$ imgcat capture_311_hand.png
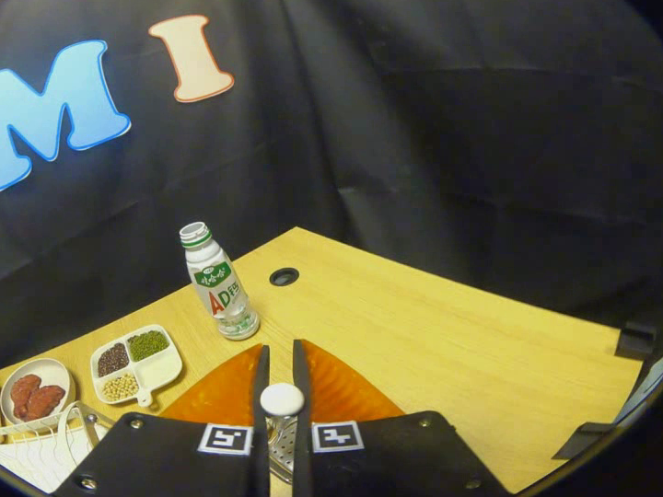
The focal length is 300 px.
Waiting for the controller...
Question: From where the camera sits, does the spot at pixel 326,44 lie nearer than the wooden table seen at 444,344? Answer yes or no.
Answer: no

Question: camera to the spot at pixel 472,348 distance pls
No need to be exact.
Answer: 31 centimetres

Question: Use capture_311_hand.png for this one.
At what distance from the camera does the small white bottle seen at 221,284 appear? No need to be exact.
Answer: 33 centimetres

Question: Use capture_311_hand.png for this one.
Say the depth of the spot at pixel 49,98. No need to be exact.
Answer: 34 centimetres

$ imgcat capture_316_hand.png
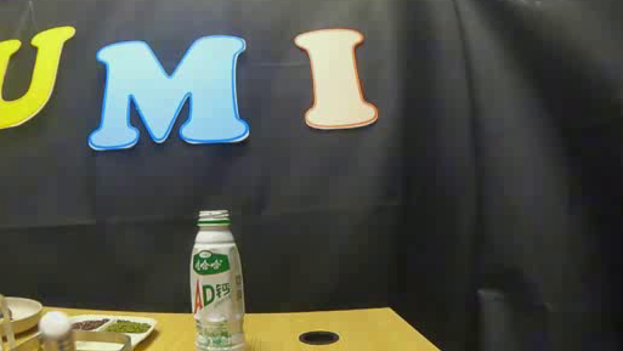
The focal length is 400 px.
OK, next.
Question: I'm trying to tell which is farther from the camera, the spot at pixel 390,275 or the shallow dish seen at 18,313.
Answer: the spot at pixel 390,275

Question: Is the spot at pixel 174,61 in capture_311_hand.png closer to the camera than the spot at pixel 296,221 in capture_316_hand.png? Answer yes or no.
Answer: yes

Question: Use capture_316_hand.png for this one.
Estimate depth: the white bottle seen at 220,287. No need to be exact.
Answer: 42 centimetres

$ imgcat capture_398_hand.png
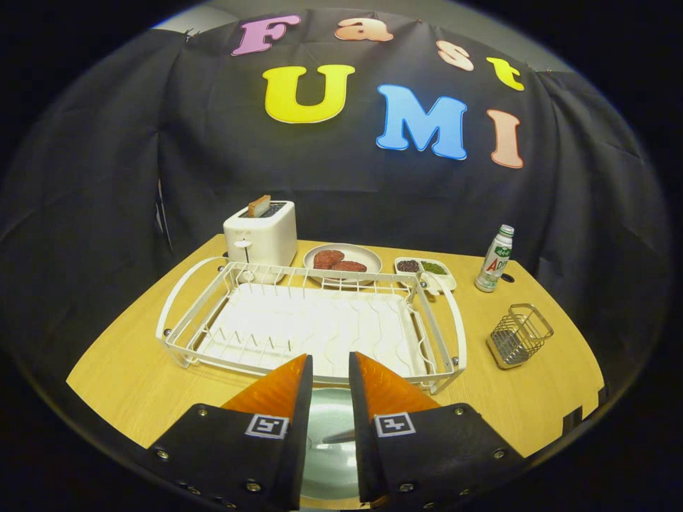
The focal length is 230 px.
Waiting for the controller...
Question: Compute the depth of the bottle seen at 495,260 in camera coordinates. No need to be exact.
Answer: 47 centimetres

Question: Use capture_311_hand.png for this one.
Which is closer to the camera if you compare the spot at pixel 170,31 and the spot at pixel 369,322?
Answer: the spot at pixel 369,322

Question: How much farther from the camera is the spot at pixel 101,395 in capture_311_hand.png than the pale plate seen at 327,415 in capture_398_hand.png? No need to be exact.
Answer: 6 centimetres

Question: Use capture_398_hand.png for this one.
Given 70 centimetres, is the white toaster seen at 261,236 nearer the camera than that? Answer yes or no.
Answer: yes

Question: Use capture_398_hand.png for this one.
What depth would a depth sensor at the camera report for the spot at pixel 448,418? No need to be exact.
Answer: 6 centimetres

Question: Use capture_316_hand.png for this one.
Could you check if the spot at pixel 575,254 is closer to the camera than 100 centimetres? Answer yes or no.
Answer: yes

